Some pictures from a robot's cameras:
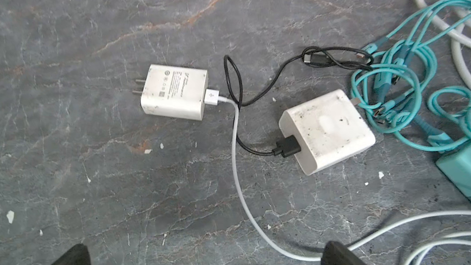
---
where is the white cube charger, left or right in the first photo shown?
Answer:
right
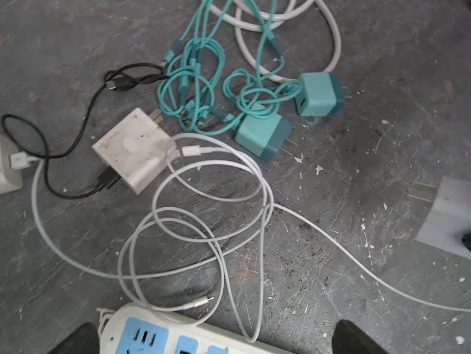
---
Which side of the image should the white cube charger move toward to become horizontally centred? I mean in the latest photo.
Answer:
right
